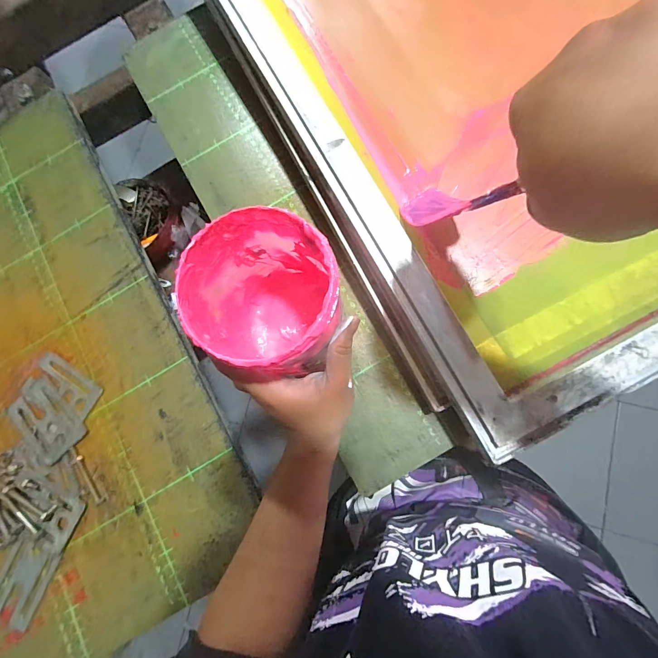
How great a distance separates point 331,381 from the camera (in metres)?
0.253

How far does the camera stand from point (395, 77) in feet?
1.156

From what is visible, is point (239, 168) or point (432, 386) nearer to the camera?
point (432, 386)

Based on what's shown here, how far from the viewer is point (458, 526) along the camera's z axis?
10.09 inches

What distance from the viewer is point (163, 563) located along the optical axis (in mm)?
323

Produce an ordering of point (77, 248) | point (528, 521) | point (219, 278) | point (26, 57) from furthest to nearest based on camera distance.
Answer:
point (26, 57)
point (77, 248)
point (528, 521)
point (219, 278)

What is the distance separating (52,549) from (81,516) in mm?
36

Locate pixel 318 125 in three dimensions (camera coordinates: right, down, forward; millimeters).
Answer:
(-9, -181, 310)

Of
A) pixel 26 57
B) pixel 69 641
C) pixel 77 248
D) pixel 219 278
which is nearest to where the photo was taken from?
pixel 219 278

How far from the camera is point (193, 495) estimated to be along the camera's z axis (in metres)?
0.330

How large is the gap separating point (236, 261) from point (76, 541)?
0.315m

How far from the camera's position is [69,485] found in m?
0.338

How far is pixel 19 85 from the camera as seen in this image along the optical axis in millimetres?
472

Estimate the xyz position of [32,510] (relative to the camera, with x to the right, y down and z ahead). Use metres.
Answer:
(-0.280, 0.172, 0.330)

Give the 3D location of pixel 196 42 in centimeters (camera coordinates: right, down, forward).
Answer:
(-16.2, -35.2, 42.9)

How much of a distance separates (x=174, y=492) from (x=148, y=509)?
28 millimetres

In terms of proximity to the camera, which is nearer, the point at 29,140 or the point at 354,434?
the point at 354,434

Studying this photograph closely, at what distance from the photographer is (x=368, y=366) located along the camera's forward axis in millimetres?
336

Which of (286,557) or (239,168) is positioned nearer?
(286,557)

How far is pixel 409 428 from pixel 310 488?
4.28 inches

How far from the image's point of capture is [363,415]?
1.082 ft

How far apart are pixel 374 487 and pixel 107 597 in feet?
0.876

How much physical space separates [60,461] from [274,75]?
1.396 ft
